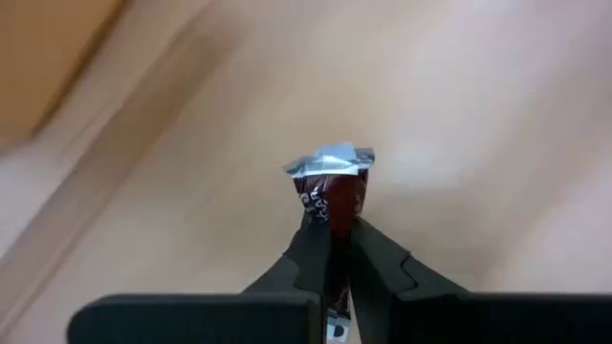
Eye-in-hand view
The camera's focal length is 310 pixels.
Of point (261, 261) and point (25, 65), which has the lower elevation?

Point (261, 261)

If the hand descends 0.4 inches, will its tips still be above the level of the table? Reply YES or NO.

YES

